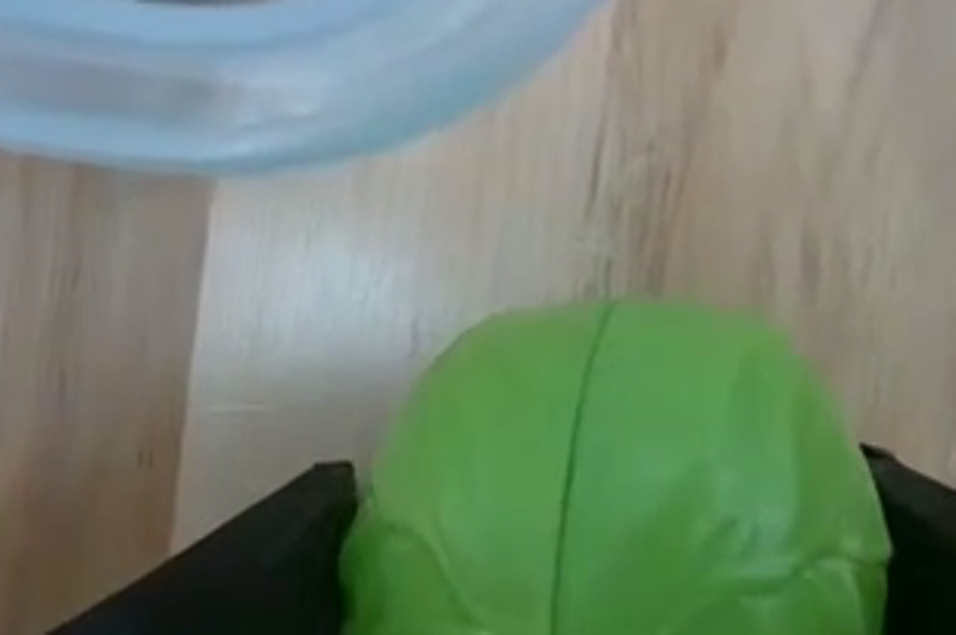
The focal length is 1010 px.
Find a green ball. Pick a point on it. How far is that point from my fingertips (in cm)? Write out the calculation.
Where the fingertips would meet: at (592, 504), depth ≈ 11.0 cm
Green ball: at (618, 552), depth ≈ 7.9 cm
Ahead = object depth − fingertip depth = 7.9 − 11.0 = -3.1 cm
Right of the fingertips ≈ -0.1 cm
Down from the fingertips ≈ -0.1 cm
Straight-line distance = √(ahead² + right² + down²) = √((-3.1)² + (-0.1)² + (-0.1)²) = 3.1 cm
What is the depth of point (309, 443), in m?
0.12
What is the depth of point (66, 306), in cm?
11.6
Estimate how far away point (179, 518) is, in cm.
11.8
